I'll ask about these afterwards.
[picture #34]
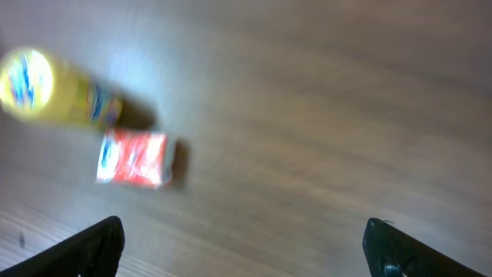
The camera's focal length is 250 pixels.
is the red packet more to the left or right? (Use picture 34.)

left

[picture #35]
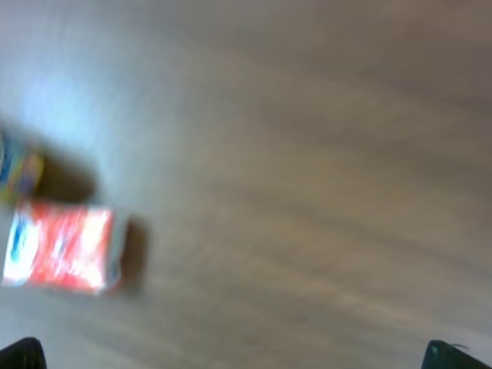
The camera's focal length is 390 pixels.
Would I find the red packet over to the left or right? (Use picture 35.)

left

